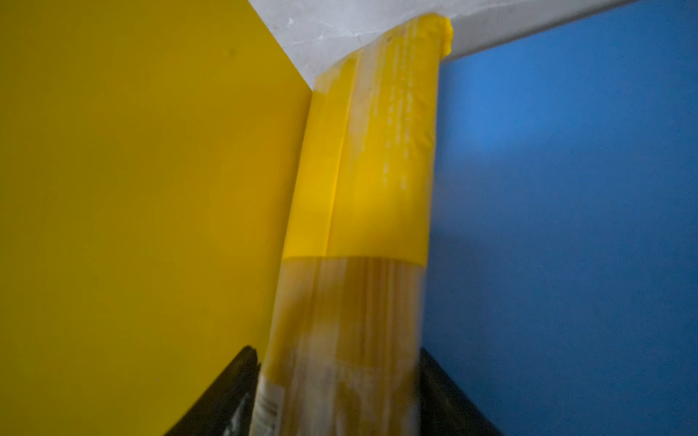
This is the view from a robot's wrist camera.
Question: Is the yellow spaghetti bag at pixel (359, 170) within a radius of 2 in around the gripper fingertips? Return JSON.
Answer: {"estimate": false}

